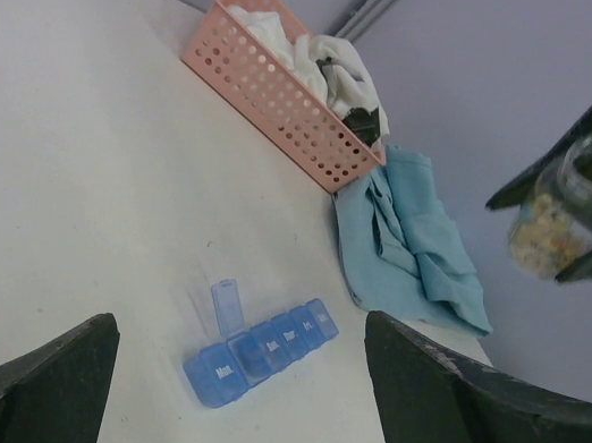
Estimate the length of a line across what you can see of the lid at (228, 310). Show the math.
True size ≈ 4.0 cm
Endpoints: (222, 281), (233, 335)
Apparent size = √((233 - 222)² + (335 - 281)²) = 55 px
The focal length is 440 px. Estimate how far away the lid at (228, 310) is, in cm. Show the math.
Depth = focal length · true size / apparent size = 440 · 4.0 / 55 = 32.0 cm
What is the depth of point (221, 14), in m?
0.482
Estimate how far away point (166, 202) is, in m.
0.380
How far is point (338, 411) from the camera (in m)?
0.392
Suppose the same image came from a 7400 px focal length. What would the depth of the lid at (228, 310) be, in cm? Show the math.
Depth = focal length · true size / apparent size = 7400 · 4.0 / 55 = 538.2 cm
